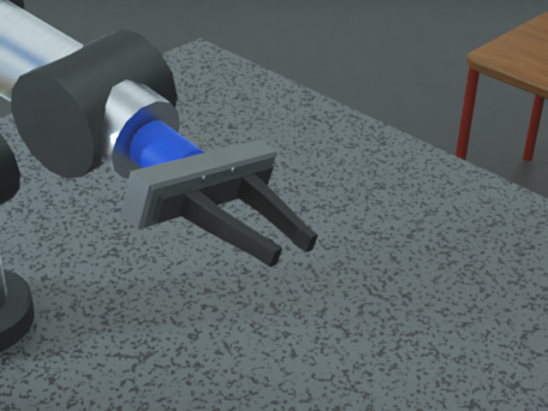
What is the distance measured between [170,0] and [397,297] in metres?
2.78

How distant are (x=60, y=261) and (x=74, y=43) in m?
0.43

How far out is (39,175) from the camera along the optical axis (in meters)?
1.38

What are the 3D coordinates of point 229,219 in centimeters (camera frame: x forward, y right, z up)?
(74.3, -3.4, -1.1)

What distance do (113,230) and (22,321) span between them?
22.2cm

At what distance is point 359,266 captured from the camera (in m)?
1.23

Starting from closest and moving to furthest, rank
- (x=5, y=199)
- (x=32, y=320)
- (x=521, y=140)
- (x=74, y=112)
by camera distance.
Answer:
(x=74, y=112) → (x=5, y=199) → (x=32, y=320) → (x=521, y=140)

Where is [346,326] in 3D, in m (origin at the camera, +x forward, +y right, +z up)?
(1.132, 0.085, -0.142)

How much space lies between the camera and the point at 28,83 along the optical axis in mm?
818

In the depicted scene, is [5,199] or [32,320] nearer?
[5,199]

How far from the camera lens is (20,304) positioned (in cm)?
109.9

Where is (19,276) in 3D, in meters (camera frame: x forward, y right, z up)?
(1.139, -0.300, -0.084)

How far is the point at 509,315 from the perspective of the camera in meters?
1.16

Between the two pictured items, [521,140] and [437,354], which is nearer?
[437,354]

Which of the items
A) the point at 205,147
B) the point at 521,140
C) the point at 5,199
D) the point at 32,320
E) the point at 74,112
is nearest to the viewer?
the point at 74,112

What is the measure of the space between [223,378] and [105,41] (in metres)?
0.40

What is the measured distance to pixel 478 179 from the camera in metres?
1.40

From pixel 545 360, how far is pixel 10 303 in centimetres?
60.9

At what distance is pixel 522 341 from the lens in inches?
44.04

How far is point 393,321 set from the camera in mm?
1142

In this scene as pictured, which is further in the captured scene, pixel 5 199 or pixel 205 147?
pixel 205 147

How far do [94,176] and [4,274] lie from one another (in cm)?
27.6

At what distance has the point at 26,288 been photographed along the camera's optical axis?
1.12m
